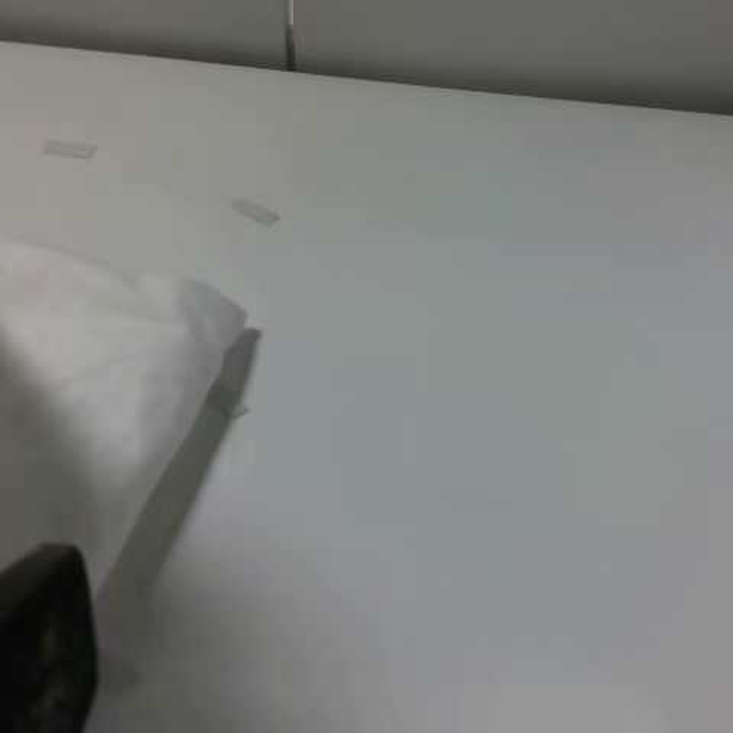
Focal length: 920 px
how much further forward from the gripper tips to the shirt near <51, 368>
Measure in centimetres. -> 29.6
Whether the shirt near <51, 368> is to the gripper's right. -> No.
